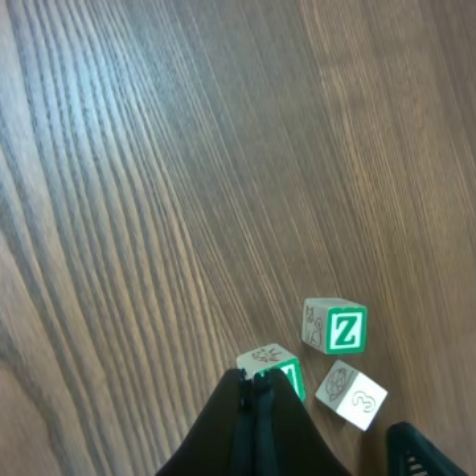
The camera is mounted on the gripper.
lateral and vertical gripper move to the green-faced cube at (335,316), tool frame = right 0.05 m; down 0.09 m
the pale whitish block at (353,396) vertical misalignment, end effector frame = down 0.14 m
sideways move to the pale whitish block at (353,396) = right 0.06 m
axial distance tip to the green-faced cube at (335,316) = 0.15 m
